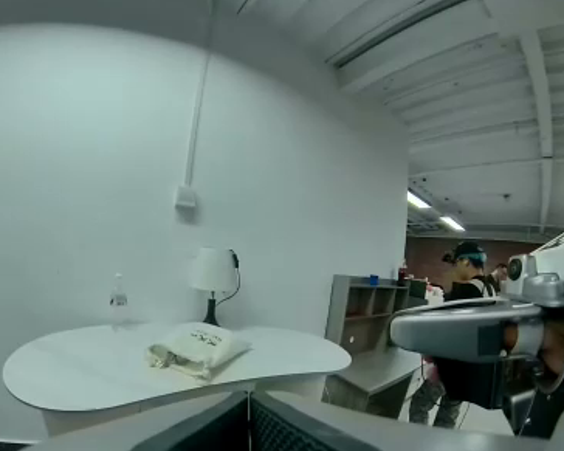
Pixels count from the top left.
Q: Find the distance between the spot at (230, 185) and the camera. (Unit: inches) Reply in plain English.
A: Around 46.1 in.
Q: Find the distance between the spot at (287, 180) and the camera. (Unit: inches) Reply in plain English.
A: Around 54.3 in.
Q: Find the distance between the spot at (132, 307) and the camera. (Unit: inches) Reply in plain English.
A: Around 33.1 in.
